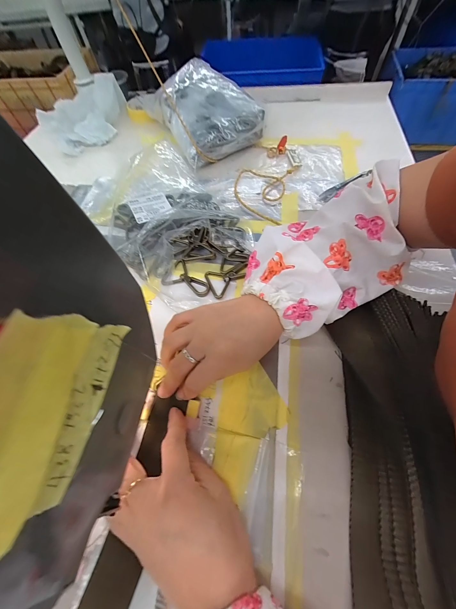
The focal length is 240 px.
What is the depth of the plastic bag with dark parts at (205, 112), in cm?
43.9
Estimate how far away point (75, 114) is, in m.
0.478
